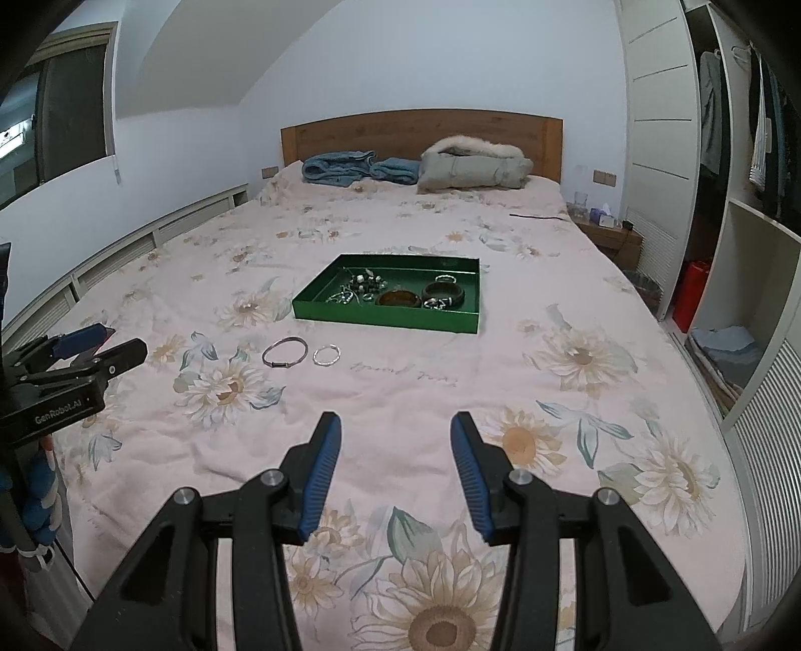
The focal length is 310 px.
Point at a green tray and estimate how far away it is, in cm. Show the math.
Location: (404, 272)
Edges: (309, 283), (479, 296)
Apparent size = √((479 − 309)² + (296 − 283)²) = 170 px
Real size ≈ 31.1 cm
Depth = focal length × real size / apparent size = 310 × 31.1 / 170 = 56.7 cm
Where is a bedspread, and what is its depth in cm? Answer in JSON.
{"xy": [568, 376], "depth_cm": 34.6}
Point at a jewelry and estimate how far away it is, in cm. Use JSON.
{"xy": [274, 364], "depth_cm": 40.3}
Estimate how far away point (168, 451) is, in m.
0.277
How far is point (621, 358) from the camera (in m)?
0.358
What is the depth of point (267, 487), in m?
0.070
